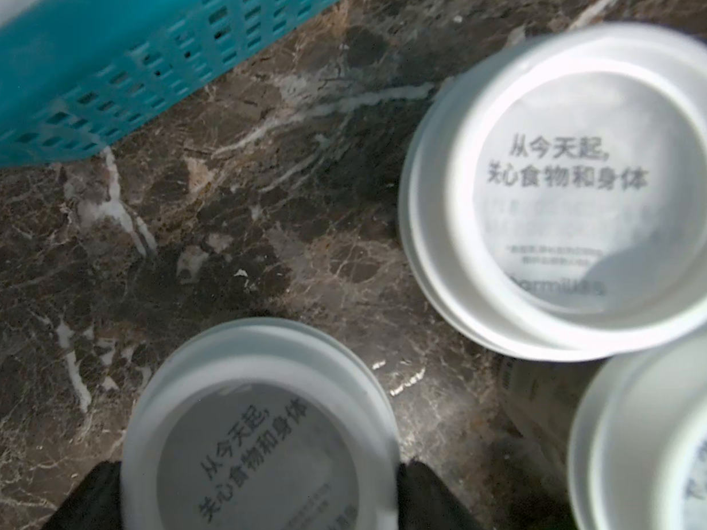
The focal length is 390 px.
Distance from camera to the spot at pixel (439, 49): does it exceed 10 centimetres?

yes

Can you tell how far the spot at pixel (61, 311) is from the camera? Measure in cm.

14.9 centimetres

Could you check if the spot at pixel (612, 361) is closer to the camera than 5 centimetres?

no

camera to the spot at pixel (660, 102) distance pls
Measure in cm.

9.9 centimetres

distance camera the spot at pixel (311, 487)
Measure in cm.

9.5 centimetres

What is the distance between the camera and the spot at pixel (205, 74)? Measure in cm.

13.7 centimetres

